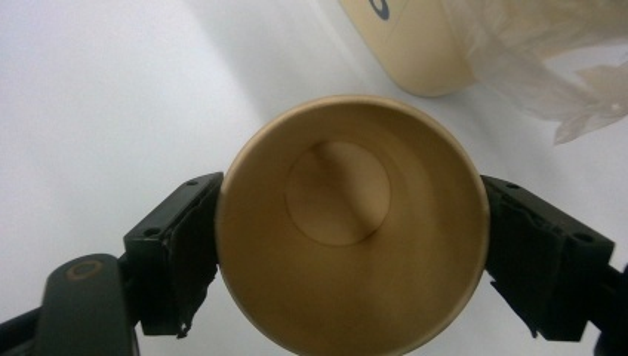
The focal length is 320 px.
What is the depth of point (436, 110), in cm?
17.5
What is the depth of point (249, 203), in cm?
9.9
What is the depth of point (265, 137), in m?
0.080
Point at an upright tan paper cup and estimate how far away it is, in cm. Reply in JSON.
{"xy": [353, 223], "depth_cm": 15.8}
